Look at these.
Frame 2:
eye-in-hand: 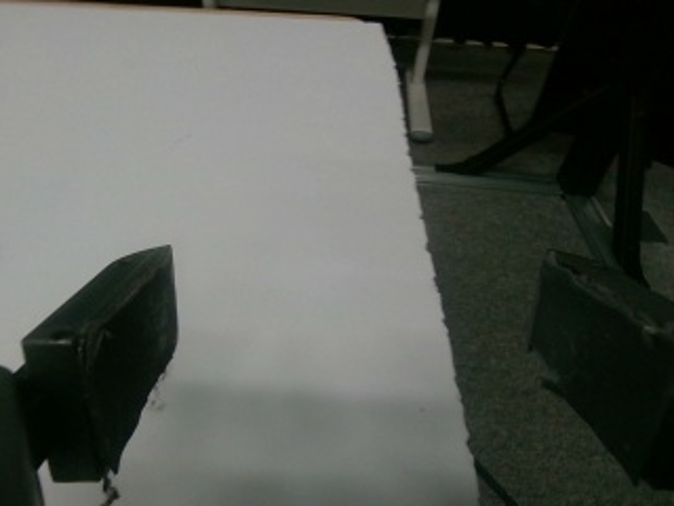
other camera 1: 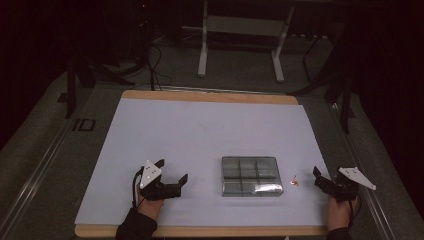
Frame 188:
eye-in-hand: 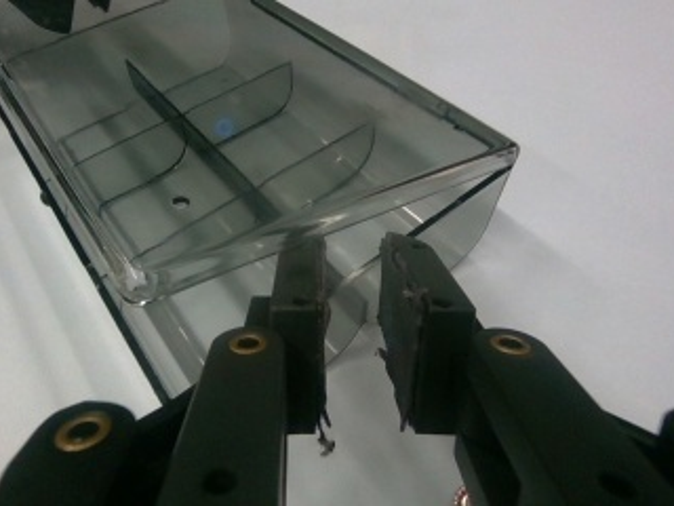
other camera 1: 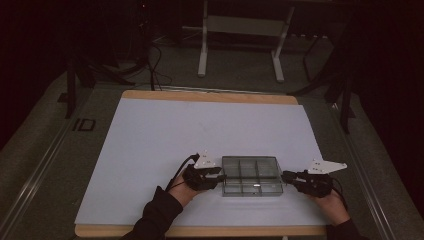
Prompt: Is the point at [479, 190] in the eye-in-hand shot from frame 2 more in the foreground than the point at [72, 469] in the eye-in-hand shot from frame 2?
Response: no

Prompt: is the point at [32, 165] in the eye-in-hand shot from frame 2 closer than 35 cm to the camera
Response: yes

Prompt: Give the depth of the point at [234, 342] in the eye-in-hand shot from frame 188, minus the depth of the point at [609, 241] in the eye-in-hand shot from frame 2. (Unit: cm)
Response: -121.5 cm

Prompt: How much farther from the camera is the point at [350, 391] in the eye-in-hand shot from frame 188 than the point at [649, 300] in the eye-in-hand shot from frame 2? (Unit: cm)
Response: 6.8 cm

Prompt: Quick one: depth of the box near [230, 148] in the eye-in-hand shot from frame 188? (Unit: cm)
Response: 21.4 cm

